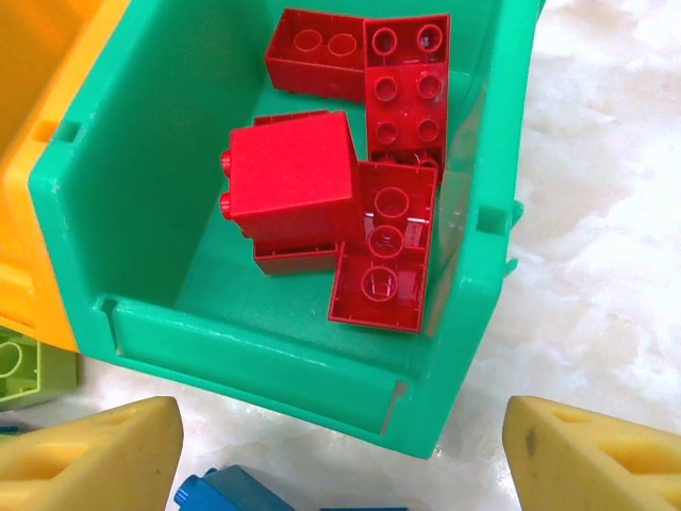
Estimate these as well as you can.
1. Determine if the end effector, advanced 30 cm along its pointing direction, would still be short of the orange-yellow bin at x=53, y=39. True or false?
False
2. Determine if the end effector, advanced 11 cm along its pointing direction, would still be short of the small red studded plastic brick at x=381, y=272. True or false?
False
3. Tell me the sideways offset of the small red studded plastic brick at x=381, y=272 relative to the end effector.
Right 1.4 cm
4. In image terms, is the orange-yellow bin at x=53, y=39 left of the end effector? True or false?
True
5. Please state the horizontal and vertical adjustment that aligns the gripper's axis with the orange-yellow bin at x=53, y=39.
Left 15.4 cm, up 8.2 cm
